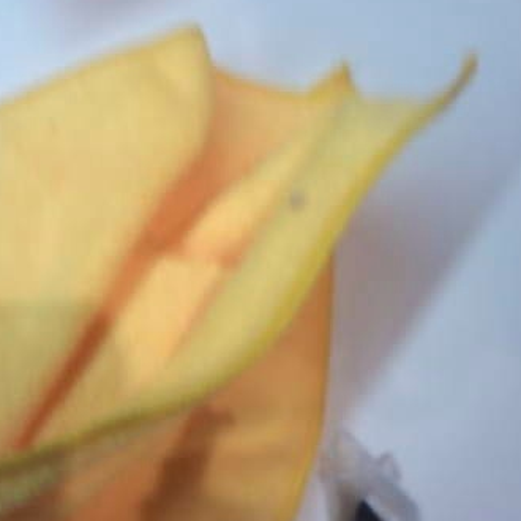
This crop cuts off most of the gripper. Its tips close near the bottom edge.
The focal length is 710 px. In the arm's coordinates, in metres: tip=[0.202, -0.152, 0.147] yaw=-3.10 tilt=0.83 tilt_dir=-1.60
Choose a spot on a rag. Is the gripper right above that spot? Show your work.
Rag: at (82, 324)
Going straight down, the gripper lands at: (136, 496)
Gap right in the image: about -0.015 m
Gap up in the image: about 0.041 m
Image right, in the arm's axes = (cos(yaw), sin(yaw)) = (cos(-3.10), sin(-3.10)) = (-0.999, -0.042)
Image up, in the arm's axes = (-sin(yaw), cos(yaw)) = (0.042, -0.999)
Move = gap right * image right + gap up * image up = -0.015 * (-0.999, -0.042) + 0.041 * (0.042, -0.999) = (0.017, -0.040) m
Goal = tip + move = (0.202, -0.152) + (0.017, -0.040) = (0.219, -0.192) m
Distance to move = sqrt(0.017^2 + (-0.040)^2) = 0.043 m
Lined up (within 0.02 m)? 0.043 >= 0.02, so no
